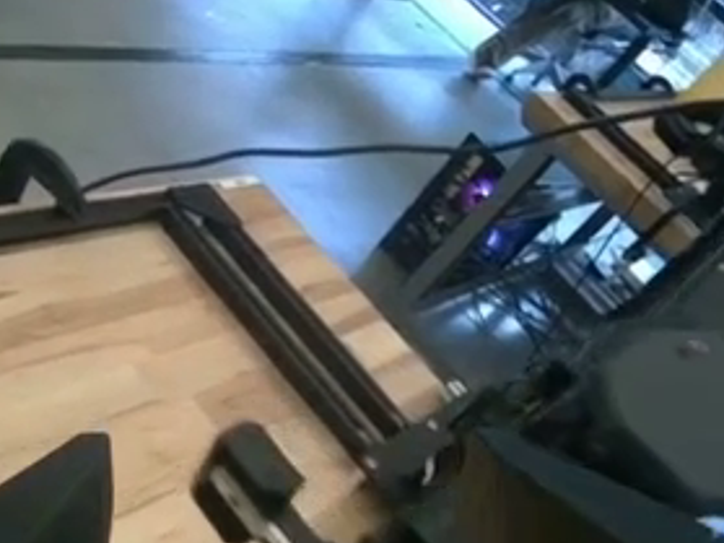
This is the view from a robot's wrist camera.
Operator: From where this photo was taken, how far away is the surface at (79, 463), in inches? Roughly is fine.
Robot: Around 3 inches.
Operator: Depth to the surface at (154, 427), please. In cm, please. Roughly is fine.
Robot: Around 62 centimeters.
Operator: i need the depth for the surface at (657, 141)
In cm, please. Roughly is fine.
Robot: Around 201 centimeters.
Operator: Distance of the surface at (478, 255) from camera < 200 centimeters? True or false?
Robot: False.
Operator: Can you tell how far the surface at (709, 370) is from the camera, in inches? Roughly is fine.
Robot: Around 13 inches.
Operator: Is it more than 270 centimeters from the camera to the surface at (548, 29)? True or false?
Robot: True.
